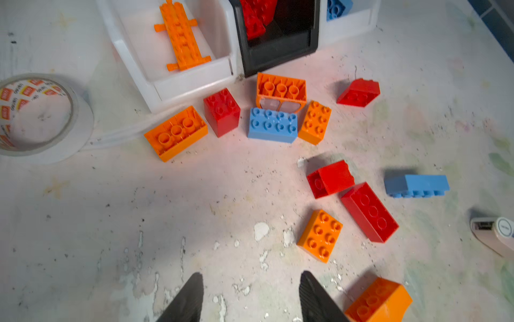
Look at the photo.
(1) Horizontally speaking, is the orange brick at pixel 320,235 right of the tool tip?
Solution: Yep.
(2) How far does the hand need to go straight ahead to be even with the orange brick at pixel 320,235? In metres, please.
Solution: 0.091
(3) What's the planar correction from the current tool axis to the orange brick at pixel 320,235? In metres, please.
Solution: 0.080 to the right and 0.066 down
